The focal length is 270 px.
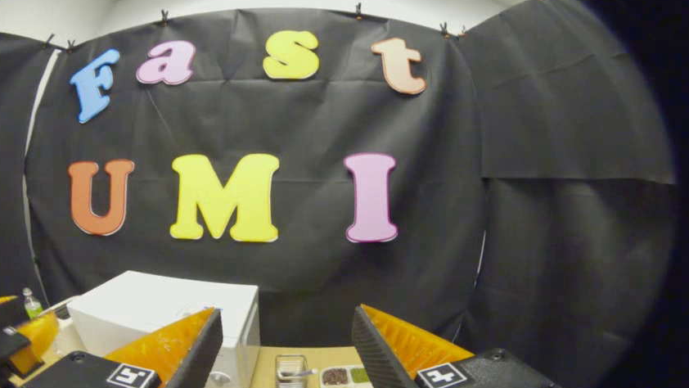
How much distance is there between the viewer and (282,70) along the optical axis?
78.3 centimetres

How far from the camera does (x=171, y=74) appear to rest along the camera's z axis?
682 mm

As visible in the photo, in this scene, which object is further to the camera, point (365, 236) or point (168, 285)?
point (365, 236)

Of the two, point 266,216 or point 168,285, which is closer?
point 168,285

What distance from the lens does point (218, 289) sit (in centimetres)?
58.5

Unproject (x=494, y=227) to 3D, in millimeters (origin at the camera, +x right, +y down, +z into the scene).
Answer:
(563, 121, 846)

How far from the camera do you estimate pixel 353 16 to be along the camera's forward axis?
83.1cm

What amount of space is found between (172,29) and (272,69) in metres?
0.486

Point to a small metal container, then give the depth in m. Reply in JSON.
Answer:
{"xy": [285, 372], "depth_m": 0.502}

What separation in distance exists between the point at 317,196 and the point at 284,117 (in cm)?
30.3

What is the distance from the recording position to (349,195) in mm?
825

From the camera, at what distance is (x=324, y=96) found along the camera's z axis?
32.09 inches

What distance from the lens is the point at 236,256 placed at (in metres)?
0.754

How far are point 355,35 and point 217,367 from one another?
1200 millimetres

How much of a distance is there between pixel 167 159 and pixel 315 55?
652 mm

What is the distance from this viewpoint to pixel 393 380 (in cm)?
7.6

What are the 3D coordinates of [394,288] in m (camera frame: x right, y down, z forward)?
(0.192, 0.365, 0.859)

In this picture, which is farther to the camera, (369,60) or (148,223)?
(369,60)
